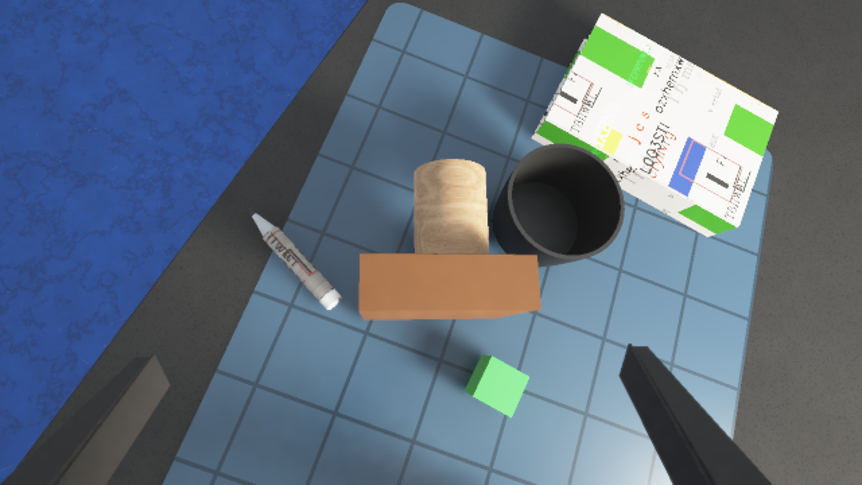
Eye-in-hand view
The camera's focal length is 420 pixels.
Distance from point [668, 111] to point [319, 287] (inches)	12 inches
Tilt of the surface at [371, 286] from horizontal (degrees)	0°
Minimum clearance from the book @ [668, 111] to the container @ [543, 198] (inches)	1 inch
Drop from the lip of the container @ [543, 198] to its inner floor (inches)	2 inches
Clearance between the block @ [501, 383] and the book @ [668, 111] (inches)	7 inches
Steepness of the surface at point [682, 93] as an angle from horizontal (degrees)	0°
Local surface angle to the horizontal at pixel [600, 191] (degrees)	86°
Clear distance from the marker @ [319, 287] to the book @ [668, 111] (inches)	8 inches
